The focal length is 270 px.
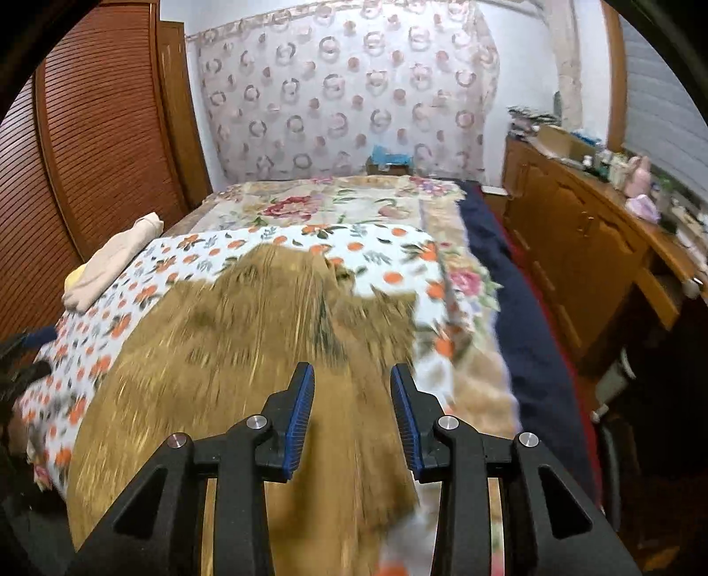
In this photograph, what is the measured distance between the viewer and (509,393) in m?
0.433

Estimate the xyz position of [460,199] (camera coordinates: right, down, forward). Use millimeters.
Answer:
(499, -475, 1140)

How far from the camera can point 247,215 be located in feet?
3.659

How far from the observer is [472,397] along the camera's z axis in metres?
0.440

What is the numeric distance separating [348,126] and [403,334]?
6.740ft

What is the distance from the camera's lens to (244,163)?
1.996 m

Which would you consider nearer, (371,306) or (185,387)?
(185,387)

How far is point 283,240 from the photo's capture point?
0.351 m

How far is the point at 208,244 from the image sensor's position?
376 millimetres

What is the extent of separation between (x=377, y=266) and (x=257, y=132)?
2.165 m

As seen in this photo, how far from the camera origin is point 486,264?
0.749 metres

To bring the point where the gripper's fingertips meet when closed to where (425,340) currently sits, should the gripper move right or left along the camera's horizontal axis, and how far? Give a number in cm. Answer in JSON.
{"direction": "right", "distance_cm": 5.7}

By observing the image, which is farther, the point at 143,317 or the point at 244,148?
the point at 244,148

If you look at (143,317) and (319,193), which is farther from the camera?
(319,193)

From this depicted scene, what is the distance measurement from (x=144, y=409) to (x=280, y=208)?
1.100 metres

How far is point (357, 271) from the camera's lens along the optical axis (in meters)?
0.282

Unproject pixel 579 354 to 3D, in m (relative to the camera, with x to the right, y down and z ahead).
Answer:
(1.079, 0.248, 0.960)

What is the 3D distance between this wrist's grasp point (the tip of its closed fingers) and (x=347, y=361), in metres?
0.060

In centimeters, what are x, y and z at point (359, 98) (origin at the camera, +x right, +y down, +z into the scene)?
(5.2, -148.7, 160.8)

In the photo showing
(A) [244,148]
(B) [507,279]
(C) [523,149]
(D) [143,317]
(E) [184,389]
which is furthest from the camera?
(A) [244,148]

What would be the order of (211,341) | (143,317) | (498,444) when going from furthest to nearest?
(143,317), (211,341), (498,444)

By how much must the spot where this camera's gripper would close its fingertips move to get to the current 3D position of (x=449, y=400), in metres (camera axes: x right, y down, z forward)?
(0.066, 0.031, 0.045)

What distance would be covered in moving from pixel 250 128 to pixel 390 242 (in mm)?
2153

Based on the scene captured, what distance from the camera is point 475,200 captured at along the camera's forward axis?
1138 millimetres

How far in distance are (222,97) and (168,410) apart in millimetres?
2413

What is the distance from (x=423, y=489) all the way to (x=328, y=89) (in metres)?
2.214

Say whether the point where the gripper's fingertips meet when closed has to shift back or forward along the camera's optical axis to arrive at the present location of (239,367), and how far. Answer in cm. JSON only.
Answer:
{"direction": "forward", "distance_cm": 6.4}
